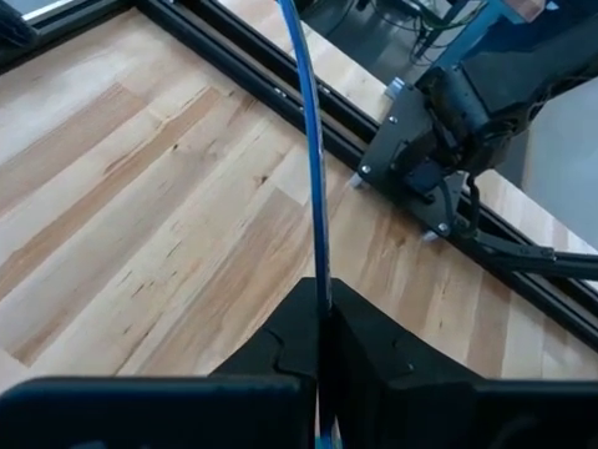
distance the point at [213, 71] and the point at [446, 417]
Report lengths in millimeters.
Roughly 455 mm.
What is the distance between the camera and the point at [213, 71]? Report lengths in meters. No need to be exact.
Approximately 0.44 m.
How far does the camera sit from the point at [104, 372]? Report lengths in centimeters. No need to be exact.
Looks like 26 cm.
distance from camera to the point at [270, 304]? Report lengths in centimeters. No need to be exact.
About 34 cm from the camera.
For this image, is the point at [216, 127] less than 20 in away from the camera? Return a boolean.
True
